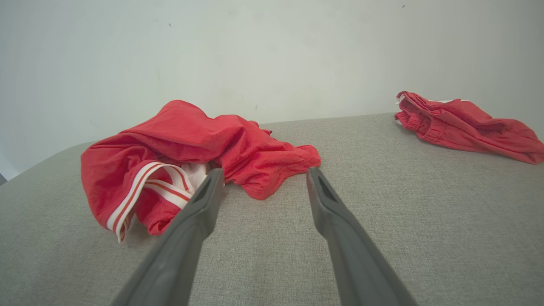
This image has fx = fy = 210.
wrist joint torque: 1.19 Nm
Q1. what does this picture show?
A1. a robot gripper in front of two bunched-up red cloth items on a grey surface against a pale wall.

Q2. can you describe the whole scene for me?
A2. two crumpled red pieces of fabric, probably clothes, are lying on a grey surface, one on the left and one at the far right. the left one has white stripes along an edge. a pale wall is behind them, and two grey gripper fingers reach in from the bottom.

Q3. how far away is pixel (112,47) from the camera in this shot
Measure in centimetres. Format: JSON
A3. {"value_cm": 57.0}

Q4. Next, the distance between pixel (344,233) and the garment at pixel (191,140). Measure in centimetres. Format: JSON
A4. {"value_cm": 19.9}

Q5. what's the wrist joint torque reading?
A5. 1.19 Nm

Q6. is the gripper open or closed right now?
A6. it's open

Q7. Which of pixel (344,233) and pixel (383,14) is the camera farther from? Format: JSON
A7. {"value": "pixel (383,14)"}

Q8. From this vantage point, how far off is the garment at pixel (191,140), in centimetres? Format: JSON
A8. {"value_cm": 22.7}

